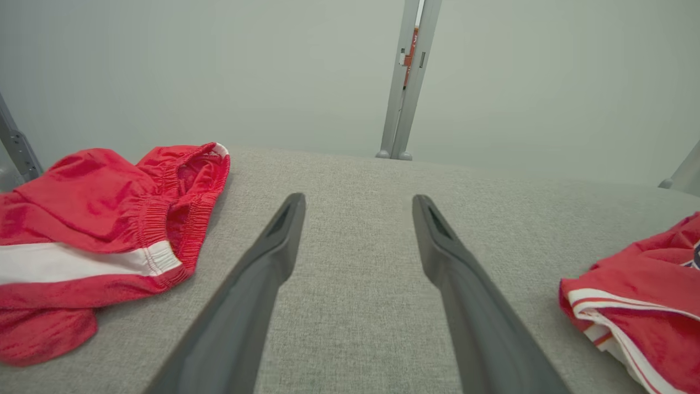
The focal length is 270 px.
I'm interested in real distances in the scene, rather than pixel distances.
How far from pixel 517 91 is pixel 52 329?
2.866ft

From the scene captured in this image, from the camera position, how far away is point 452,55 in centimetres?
62.6

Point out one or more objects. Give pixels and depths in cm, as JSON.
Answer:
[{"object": "metal post", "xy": [407, 81], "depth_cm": 65.7}, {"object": "shorts", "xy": [95, 219], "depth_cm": 20.0}]

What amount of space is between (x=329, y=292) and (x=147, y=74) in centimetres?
72.1

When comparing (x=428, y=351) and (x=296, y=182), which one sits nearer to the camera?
(x=428, y=351)

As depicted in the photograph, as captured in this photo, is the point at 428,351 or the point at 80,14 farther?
the point at 80,14

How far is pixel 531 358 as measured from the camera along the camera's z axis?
0.173 feet

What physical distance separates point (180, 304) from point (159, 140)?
2.258 feet

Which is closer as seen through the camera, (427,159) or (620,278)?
(620,278)

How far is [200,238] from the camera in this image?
235 millimetres

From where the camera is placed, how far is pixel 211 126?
0.70 metres

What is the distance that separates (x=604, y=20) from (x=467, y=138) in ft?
1.30

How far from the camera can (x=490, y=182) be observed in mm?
388

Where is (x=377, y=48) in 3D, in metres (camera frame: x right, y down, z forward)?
(0.065, -0.345, 0.612)

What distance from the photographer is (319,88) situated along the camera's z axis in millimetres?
656

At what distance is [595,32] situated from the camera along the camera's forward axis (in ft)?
1.96

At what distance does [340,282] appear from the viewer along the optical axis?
217 millimetres

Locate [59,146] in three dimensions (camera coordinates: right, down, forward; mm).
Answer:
(-800, -139, 697)
